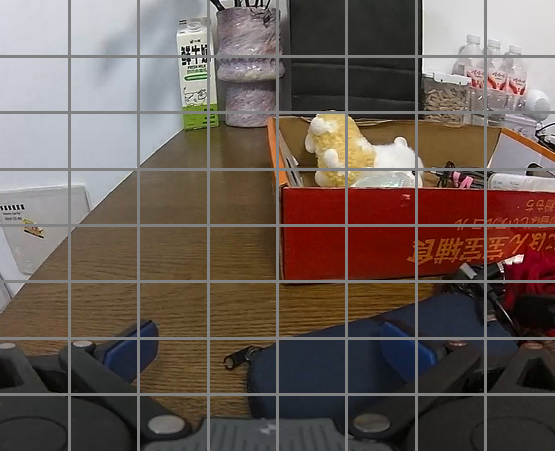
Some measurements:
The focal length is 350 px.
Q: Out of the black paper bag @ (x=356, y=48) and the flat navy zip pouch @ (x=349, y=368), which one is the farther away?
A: the black paper bag
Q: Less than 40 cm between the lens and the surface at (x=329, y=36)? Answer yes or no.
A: no
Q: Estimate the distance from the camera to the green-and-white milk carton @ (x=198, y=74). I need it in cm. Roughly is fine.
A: 64 cm
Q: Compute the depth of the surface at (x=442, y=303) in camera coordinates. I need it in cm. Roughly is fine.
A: 18 cm
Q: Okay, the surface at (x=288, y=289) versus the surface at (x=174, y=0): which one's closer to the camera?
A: the surface at (x=288, y=289)
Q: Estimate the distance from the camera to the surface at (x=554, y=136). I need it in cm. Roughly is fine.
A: 64 cm
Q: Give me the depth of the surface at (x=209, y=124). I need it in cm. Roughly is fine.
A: 70 cm
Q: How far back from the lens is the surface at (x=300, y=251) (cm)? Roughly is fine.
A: 23 cm
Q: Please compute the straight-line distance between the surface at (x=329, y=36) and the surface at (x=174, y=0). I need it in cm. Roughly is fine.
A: 37 cm
